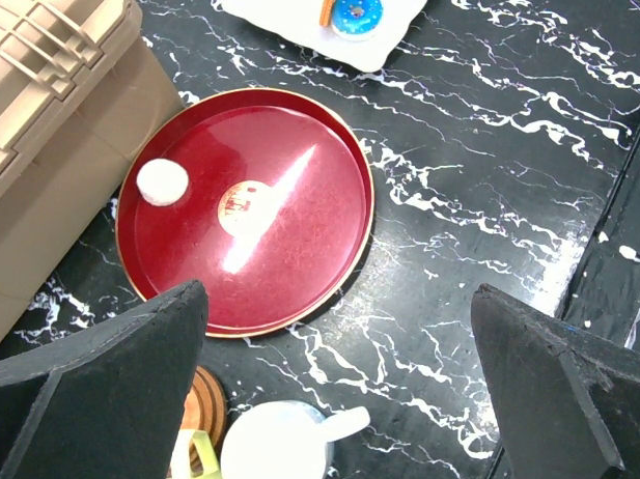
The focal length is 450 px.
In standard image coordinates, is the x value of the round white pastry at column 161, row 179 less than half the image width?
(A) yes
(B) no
A
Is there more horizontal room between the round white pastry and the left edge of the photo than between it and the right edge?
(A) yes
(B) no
B
